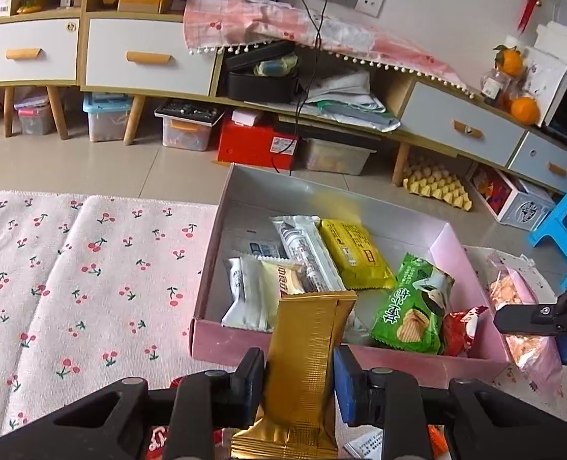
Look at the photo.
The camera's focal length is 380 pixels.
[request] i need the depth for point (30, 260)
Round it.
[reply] 26 centimetres.
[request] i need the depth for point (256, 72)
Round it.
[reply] 90 centimetres.
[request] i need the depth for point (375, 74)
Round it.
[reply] 119 centimetres.
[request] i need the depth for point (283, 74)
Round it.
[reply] 91 centimetres.
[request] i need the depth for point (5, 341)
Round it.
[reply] 20 centimetres.
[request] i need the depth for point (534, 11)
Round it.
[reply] 100 centimetres.
